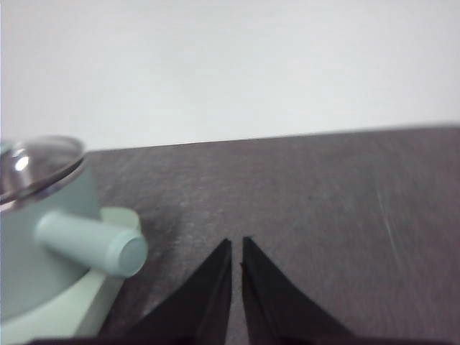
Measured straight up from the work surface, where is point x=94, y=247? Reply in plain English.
Measured up from the work surface, point x=94, y=247 is at 4.6 inches.

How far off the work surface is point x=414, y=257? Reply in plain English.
Relative to the work surface, the height of point x=414, y=257 is 0.0 inches.

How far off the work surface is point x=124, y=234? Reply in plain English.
Measured up from the work surface, point x=124, y=234 is at 4.9 inches.

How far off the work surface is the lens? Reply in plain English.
The camera is 9.3 inches above the work surface.

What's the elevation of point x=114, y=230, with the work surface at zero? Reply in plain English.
Point x=114, y=230 is 4.9 inches above the work surface.

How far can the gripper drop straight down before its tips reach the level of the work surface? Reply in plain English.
To bring its tips level with the work surface, the hand must descend 6.3 inches.

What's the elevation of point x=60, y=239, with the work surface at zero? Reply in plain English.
Relative to the work surface, the height of point x=60, y=239 is 4.4 inches.

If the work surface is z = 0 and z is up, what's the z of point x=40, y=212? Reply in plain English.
Relative to the work surface, the height of point x=40, y=212 is 5.0 inches.

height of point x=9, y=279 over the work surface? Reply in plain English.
Point x=9, y=279 is 3.5 inches above the work surface.

